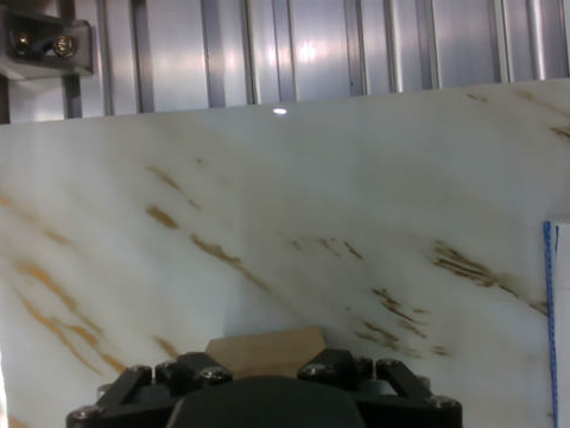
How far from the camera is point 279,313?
292mm

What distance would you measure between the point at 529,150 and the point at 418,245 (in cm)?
7.9

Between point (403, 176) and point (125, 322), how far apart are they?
17.1 centimetres

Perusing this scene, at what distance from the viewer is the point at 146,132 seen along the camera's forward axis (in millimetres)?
292

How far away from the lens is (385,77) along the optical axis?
0.297m

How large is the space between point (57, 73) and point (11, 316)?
0.133 meters

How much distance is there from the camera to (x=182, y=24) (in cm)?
29.5

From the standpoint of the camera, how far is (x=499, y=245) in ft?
0.967

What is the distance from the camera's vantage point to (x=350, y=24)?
29.7cm

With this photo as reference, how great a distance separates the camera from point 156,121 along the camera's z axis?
292 millimetres

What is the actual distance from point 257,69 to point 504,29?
138mm

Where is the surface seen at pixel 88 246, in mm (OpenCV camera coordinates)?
(-107, 18, 290)

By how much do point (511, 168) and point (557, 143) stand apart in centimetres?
2.9

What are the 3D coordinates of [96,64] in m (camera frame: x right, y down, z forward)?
(-0.103, -0.082, 0.293)

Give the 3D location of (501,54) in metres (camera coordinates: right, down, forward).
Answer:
(0.119, -0.088, 0.299)

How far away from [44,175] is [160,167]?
0.207 ft

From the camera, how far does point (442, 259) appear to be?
0.294 meters

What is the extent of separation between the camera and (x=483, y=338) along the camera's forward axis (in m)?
0.294
